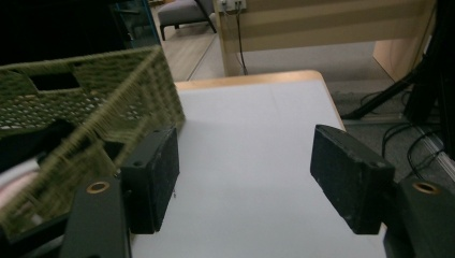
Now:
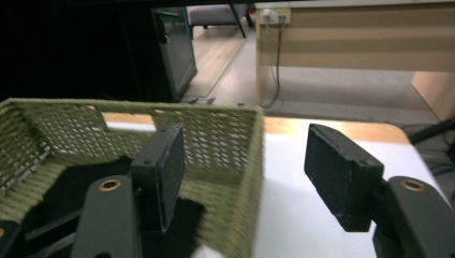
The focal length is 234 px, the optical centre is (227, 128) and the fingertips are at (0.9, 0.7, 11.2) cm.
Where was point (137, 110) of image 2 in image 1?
[58, 67]
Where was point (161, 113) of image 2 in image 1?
[80, 67]
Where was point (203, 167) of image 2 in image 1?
[133, 119]
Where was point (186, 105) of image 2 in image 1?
[98, 55]
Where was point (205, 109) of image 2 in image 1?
[115, 56]
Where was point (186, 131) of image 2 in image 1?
[107, 83]
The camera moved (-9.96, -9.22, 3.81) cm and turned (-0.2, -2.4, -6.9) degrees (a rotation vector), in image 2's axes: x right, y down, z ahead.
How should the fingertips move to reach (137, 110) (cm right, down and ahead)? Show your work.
Match in image 1: (58, 67)
Lens distortion: small
With the camera's turn undone = (58, 67) rotated by (0.2, 2.4, 6.9) degrees = (81, 49)
Disparity in y = 49 − 110 = -61 px
Pixels from centre = 49 − 128 = -79 px
Depth = (focal length × move down − pixels from centre × move ahead) / disparity = (234 × (-9.22) − (-79) × 3.81) / (-61) = (-2157.48 − (-300.99)) / (-61) = -1856.49 / (-61) = 30.4 cm
Right of the camera = (x − centre x) × depth / focal length = (137 − 227) × 30.4 / 234 = -11.7 cm
Down from the camera = (y − centre y) × depth / focal length = (110 − 128) × 30.4 / 234 = -2.3 cm
Offset = (right, down, depth) − fingertips = (-11.7, -2.3, 30.4) − (0.9, 0.7, 11.2) = (-12.6, -3.0, 19.2) cm
Between the fingers? no
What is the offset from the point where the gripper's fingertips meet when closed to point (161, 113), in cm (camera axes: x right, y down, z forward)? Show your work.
Match in image 1: (80, 67)
Lens distortion: small
With the camera's turn undone = (80, 67) rotated by (0.2, 2.4, 6.9) degrees = (101, 51)
Disparity in y = 51 − 113 = -62 px
Pixels from centre = 51 − 128 = -77 px
Depth = (focal length × move down − pixels from centre × move ahead) / disparity = (234 × (-9.22) − (-77) × 3.81) / (-62) = (-2157.48 − (-293.37)) / (-62) = -1864.11 / (-62) = 30.1 cm
Right of the camera = (x − centre x) × depth / focal length = (161 − 227) × 30.1 / 234 = -8.5 cm
Down from the camera = (y − centre y) × depth / focal length = (113 − 128) × 30.1 / 234 = -1.9 cm
Offset = (right, down, depth) − fingertips = (-8.5, -1.9, 30.1) − (0.9, 0.7, 11.2) = (-9.4, -2.6, 18.9) cm
Between the fingers? no
